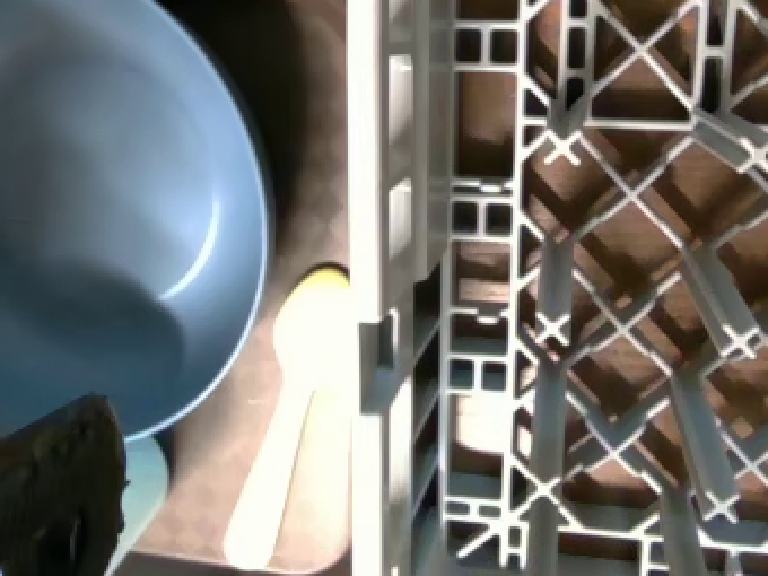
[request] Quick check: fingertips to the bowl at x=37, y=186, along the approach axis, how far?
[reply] 8.9 inches
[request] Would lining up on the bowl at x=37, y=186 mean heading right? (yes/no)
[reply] no
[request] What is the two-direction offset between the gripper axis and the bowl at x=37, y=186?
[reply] 7.6 inches left and 2.6 inches down
